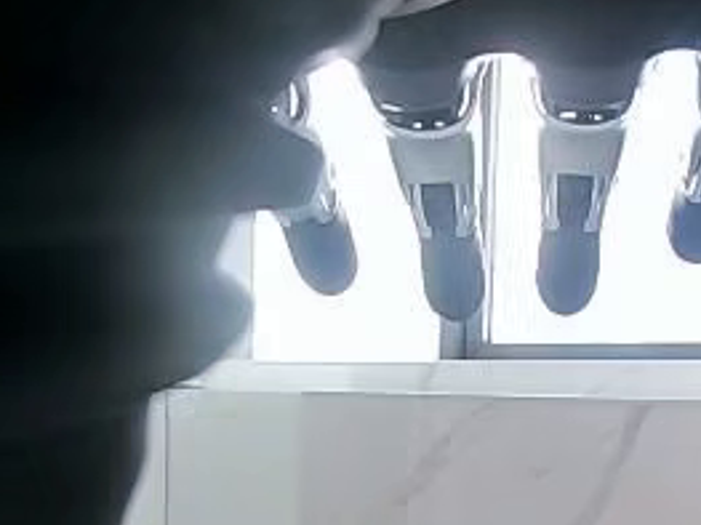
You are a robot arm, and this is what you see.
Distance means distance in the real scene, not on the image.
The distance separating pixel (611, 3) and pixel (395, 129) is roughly 6.0cm.
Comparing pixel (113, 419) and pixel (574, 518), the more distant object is pixel (574, 518).
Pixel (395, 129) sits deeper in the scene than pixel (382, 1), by 6.8cm.
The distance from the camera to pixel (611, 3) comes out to 8.3cm.
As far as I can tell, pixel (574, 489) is 198.7cm from the camera.
